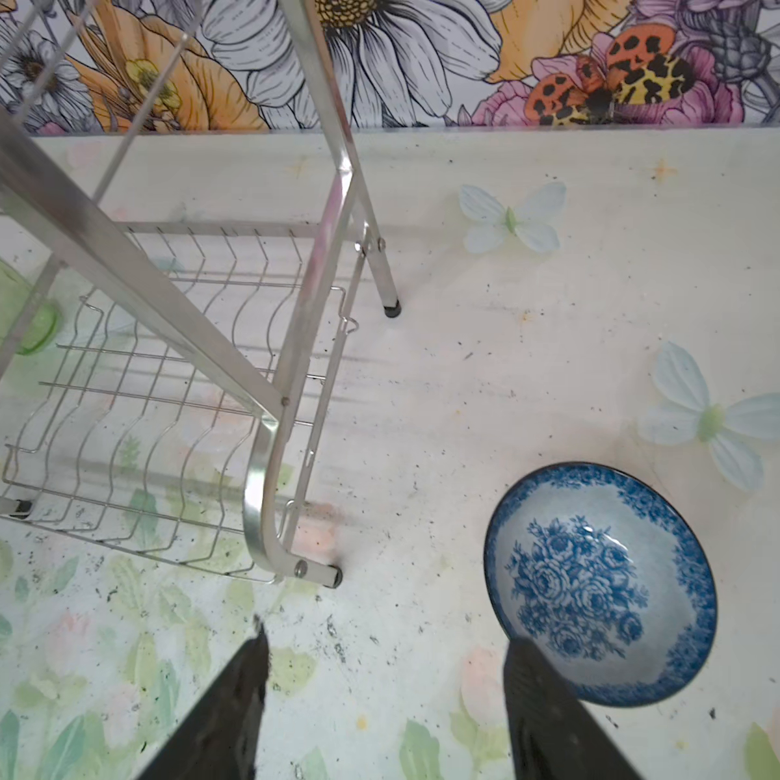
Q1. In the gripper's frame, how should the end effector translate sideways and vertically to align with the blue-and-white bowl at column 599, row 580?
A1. Right by 136 millimetres, then down by 121 millimetres

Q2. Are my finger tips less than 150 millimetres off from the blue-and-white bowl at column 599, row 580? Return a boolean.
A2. False

